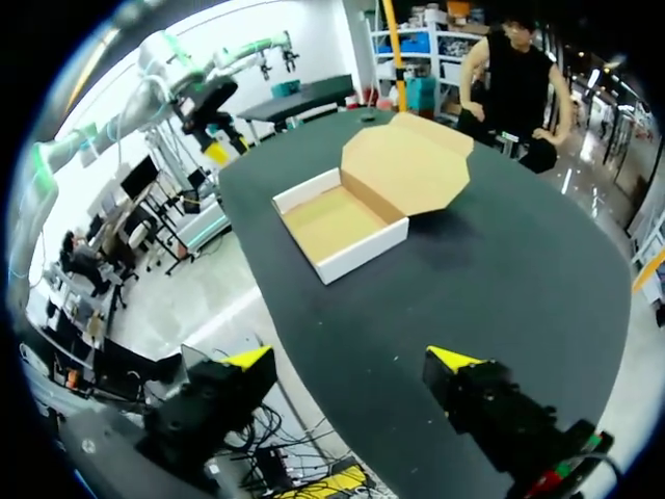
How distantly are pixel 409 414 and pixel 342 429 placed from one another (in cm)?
7.5

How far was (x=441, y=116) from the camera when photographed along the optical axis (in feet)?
7.298

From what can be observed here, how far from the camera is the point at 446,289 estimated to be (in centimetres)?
26.3

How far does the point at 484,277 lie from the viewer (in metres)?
0.260

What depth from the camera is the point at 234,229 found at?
41.5 centimetres

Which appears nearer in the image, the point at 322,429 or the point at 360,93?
the point at 322,429

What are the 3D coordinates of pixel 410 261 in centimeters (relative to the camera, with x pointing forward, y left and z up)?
(29.6, -8.9, 0.7)

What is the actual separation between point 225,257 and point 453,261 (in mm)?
1634

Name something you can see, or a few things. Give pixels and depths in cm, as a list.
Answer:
- box [338, 222]: 36.1 cm

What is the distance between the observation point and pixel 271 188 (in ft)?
1.560

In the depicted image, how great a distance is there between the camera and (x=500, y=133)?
3.010ft

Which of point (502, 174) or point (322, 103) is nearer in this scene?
point (502, 174)

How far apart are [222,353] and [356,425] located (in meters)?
1.054

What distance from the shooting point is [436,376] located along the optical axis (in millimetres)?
87

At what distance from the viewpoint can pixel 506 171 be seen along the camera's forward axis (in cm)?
39.8

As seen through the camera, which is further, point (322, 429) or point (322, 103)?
point (322, 103)

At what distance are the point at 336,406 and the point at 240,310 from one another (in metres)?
1.182

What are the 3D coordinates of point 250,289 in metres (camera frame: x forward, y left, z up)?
(1.276, 0.608, -0.146)
